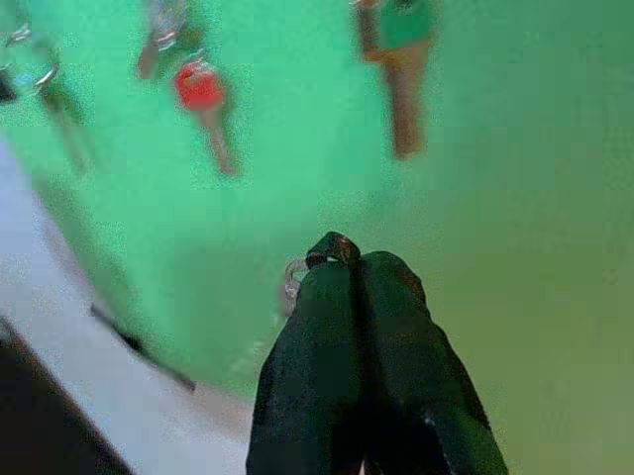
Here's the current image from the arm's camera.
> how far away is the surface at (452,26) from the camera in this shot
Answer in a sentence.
Along the camera's viewing axis, the surface at (452,26) is 96 mm out.
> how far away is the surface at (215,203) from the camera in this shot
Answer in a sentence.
Along the camera's viewing axis, the surface at (215,203) is 173 mm out.
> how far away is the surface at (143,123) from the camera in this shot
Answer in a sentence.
Along the camera's viewing axis, the surface at (143,123) is 165 mm out.
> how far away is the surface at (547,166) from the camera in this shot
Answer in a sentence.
Along the camera's viewing axis, the surface at (547,166) is 104 mm out.
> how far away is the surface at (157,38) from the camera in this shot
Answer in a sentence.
Along the camera's viewing axis, the surface at (157,38) is 136 mm out.
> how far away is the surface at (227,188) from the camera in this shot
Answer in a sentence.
Along the camera's viewing axis, the surface at (227,188) is 164 mm out.
